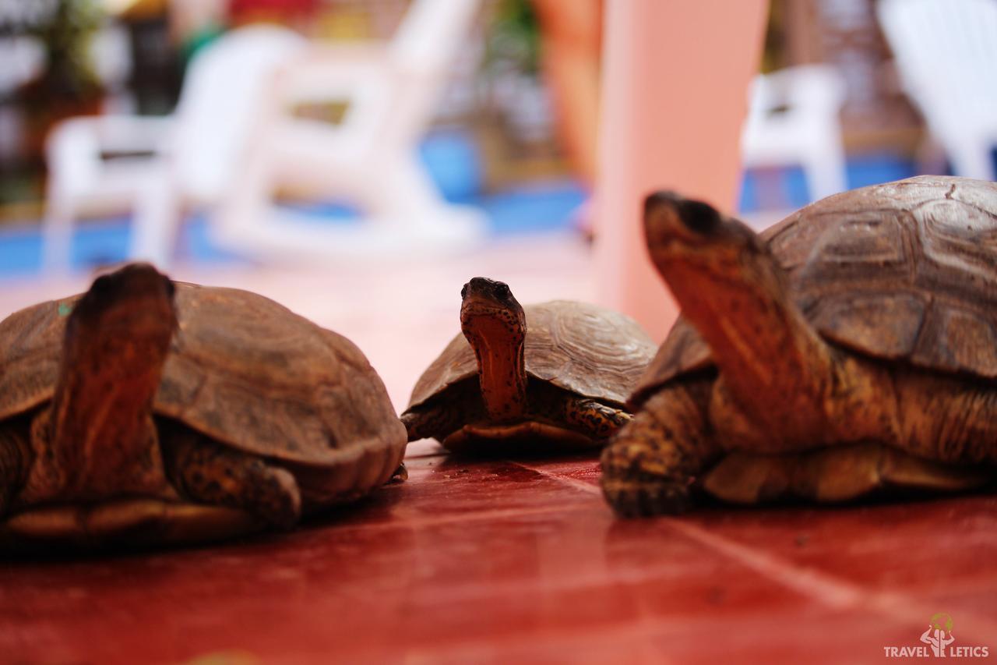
The actual length of the white plastic chair at column 164, row 146 is close to 0.76 meters.
The distance between the lens and the white plastic chair at column 164, row 146 is 3.96 meters.
